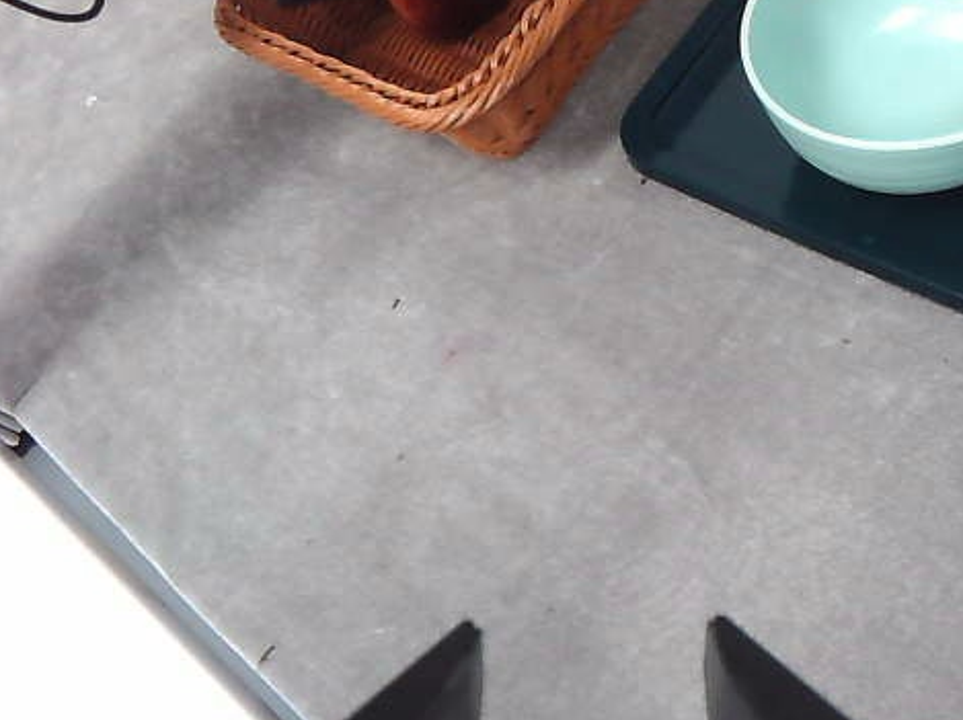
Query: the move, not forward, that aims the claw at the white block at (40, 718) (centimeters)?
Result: left: 22.6 cm and down: 17.8 cm
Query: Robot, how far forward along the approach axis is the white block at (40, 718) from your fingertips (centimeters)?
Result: 20.9 cm
